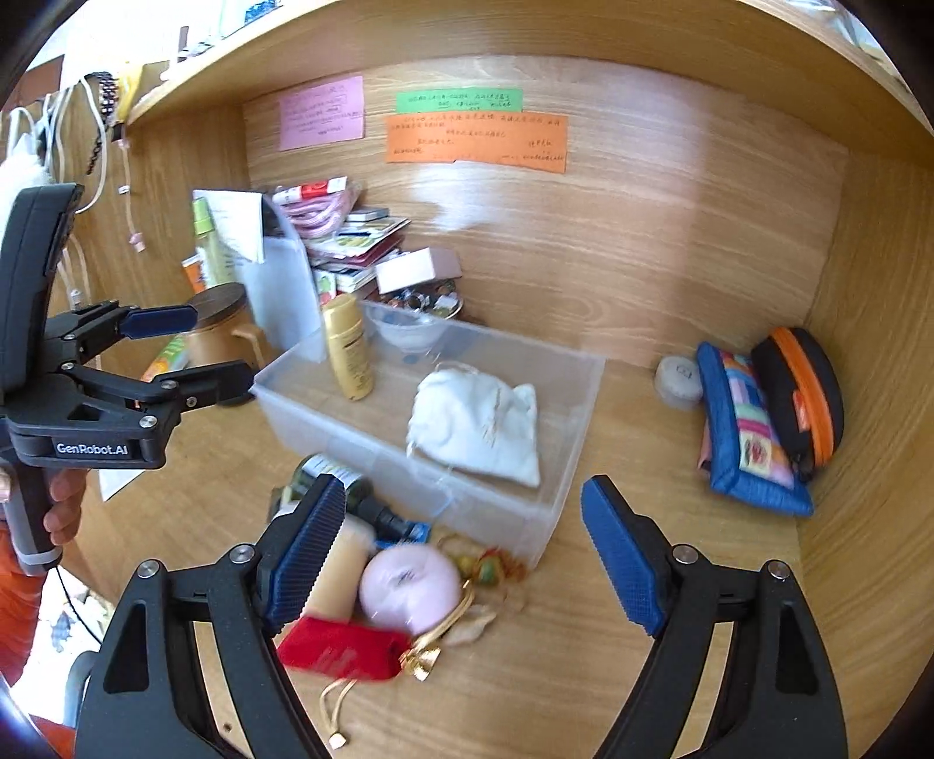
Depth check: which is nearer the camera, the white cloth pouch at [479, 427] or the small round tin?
That would be the white cloth pouch.

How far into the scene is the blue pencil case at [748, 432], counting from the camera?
It's about 22.8 centimetres away.

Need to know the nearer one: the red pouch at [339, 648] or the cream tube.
I'd say the red pouch.

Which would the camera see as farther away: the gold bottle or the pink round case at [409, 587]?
The gold bottle, I'd say.

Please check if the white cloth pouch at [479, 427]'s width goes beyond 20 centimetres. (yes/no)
no

